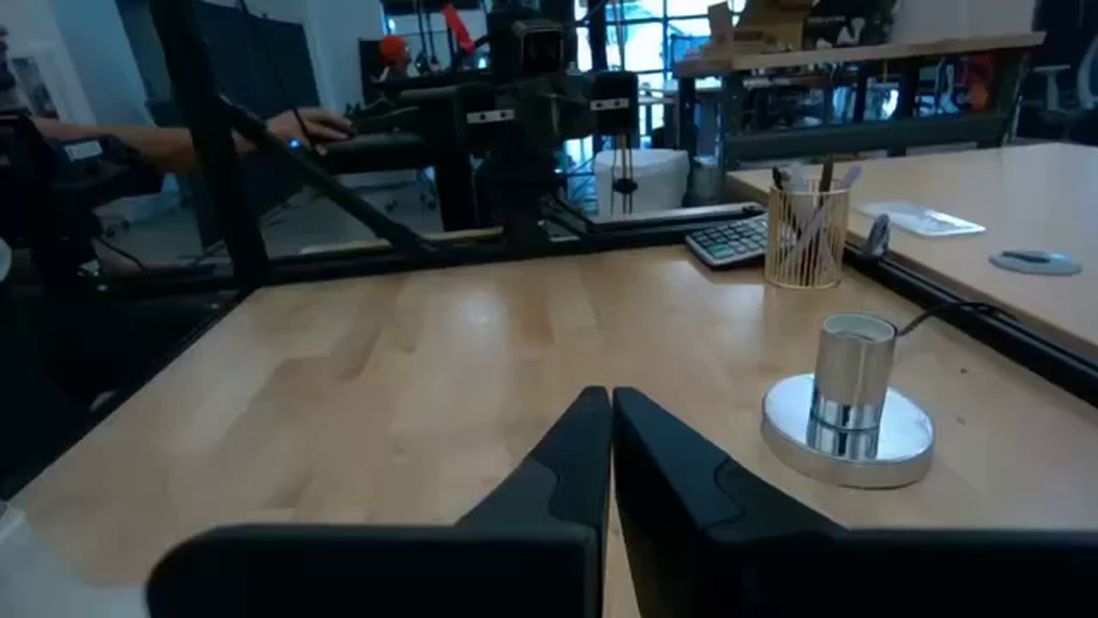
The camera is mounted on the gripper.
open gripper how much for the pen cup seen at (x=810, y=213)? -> 7.4 cm.
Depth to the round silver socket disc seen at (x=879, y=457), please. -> 31.8 cm.
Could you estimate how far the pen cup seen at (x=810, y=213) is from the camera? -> 55.6 cm.
